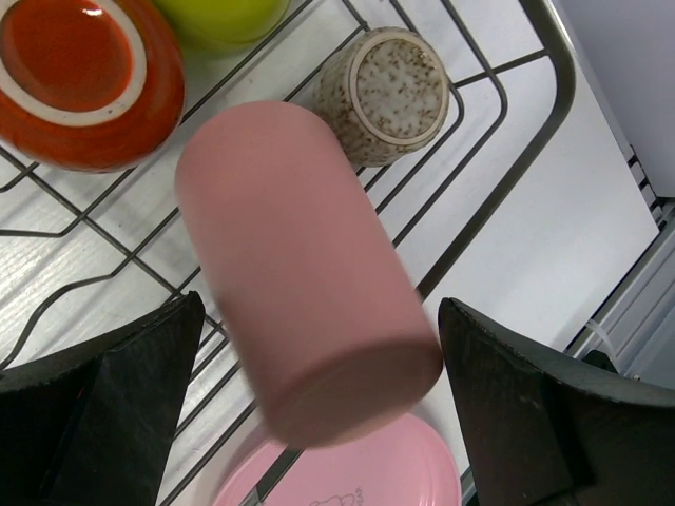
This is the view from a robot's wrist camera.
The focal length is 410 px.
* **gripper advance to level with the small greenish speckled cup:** 123 mm
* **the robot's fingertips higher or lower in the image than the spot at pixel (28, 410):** higher
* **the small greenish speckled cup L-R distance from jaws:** right: 29 mm
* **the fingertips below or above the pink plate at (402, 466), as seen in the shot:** above
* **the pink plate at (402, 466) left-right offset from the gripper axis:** right: 57 mm
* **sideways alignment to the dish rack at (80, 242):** left: 136 mm
